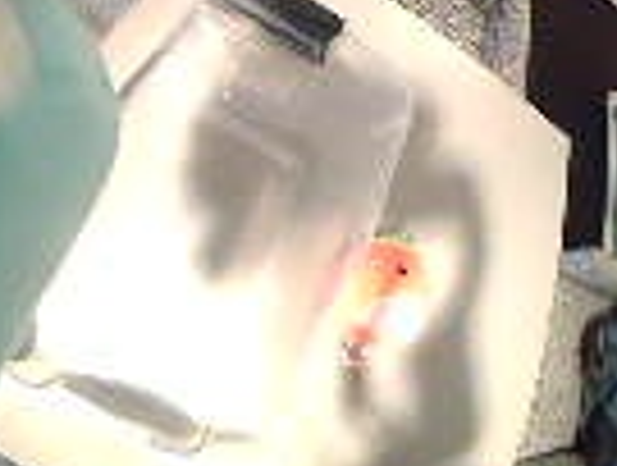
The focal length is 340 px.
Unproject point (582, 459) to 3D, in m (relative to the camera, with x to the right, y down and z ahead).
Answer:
(0.880, 0.831, 0.825)

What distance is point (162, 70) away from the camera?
35.0cm

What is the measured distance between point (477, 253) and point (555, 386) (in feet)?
2.820

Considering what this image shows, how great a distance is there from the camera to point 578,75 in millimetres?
1945

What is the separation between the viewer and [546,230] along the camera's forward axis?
1.785ft

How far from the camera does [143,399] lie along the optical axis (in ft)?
1.016

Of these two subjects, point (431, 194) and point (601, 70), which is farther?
point (601, 70)

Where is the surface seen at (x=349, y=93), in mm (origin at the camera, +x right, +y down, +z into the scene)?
(35, -129, 301)

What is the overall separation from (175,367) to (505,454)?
537mm

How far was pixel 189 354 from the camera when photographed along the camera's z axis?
34.5 cm

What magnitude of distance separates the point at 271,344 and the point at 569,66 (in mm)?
2880

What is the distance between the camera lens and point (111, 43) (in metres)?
0.270

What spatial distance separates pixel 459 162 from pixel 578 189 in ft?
6.336

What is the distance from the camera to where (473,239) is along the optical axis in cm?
49.1

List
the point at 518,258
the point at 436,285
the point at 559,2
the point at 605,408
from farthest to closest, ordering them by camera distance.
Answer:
the point at 559,2
the point at 605,408
the point at 518,258
the point at 436,285

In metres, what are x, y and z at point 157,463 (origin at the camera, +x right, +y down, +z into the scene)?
(-0.157, 0.229, 0.300)

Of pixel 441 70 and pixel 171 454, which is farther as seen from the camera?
pixel 441 70

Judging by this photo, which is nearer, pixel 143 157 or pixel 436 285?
pixel 143 157

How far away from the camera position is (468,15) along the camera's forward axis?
98.2cm

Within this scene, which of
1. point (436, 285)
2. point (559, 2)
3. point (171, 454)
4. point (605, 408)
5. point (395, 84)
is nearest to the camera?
point (395, 84)

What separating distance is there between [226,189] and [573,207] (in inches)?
85.26

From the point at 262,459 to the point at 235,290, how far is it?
18.2 cm

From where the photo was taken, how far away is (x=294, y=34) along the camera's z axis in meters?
0.267
